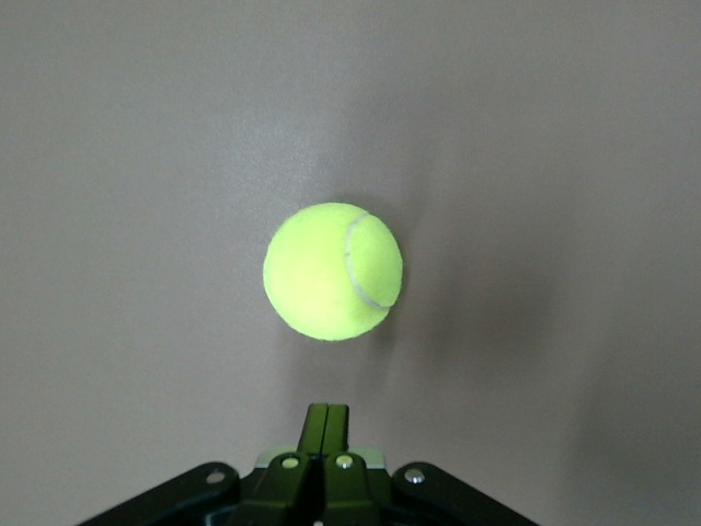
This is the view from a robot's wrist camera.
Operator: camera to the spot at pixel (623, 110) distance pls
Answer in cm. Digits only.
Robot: 22.9
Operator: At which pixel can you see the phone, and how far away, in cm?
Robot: not in view
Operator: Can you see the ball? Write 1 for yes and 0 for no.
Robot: 1
